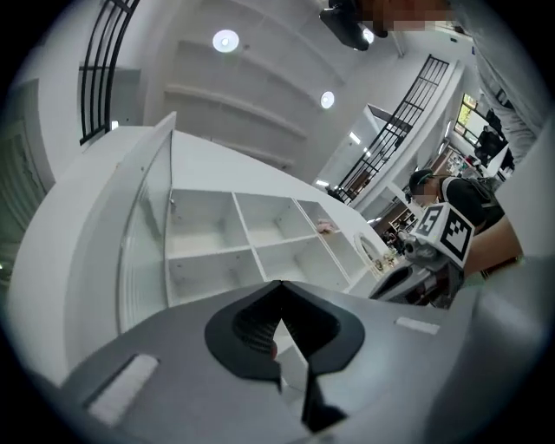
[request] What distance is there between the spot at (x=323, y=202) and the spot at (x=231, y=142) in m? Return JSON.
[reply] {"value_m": 3.63}
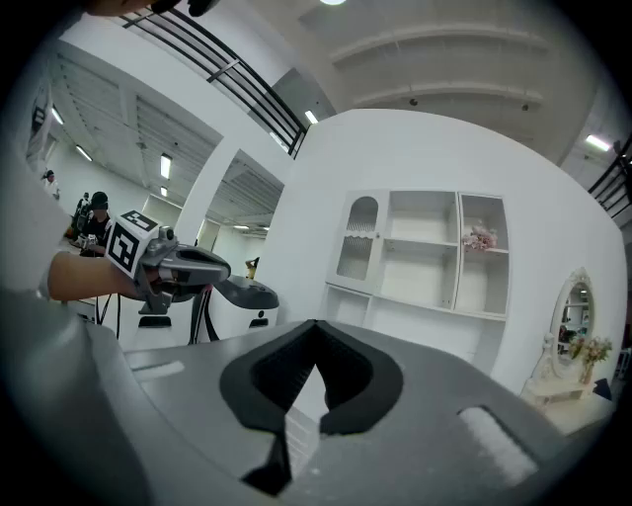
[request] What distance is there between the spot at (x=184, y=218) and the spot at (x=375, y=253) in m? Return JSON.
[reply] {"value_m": 1.59}
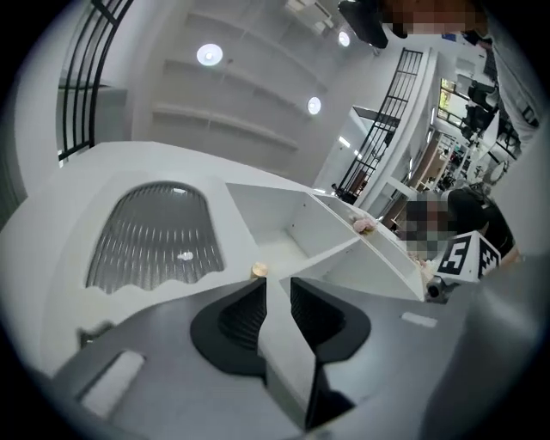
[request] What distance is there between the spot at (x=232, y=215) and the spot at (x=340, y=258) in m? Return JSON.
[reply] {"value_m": 0.38}
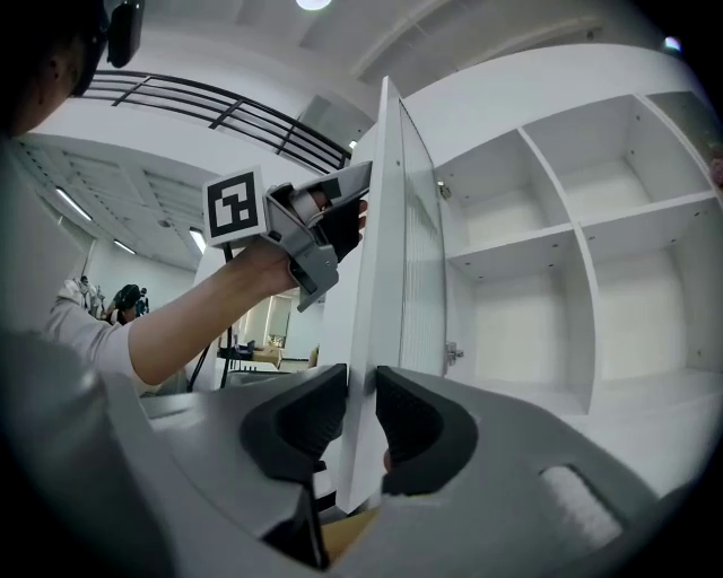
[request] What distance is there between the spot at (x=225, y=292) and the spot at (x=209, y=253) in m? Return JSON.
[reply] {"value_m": 1.21}
